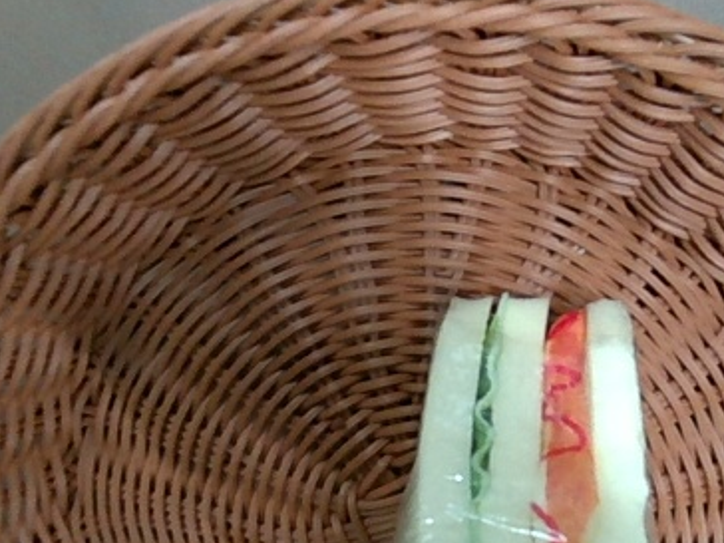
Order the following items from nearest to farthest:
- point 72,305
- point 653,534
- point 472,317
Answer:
point 653,534
point 472,317
point 72,305

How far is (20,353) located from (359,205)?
10.3 centimetres

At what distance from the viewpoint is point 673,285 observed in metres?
0.215

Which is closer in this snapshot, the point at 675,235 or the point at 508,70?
the point at 508,70

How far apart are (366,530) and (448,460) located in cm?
7.0

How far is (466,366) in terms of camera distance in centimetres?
18.9

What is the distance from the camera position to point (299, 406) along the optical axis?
0.230 metres

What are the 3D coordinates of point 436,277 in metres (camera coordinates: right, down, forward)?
(0.021, 0.002, 0.220)

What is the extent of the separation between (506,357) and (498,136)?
0.062 m

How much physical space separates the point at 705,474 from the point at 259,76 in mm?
165

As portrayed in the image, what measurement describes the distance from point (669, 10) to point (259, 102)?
0.096 m

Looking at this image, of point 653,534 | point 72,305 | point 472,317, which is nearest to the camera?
point 653,534

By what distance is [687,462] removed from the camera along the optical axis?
0.711ft

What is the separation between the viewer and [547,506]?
0.160 meters

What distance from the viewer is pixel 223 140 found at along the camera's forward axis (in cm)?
20.2

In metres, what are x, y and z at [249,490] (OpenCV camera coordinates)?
(-0.034, 0.067, 0.233)

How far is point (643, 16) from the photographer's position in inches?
6.63

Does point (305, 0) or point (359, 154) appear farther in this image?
point (359, 154)

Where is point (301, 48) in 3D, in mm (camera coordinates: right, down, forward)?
(-14, -50, 178)

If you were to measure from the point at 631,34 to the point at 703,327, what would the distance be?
9.0 centimetres

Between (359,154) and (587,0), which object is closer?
(587,0)

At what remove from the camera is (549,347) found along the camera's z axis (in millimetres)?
185

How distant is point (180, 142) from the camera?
0.197 metres
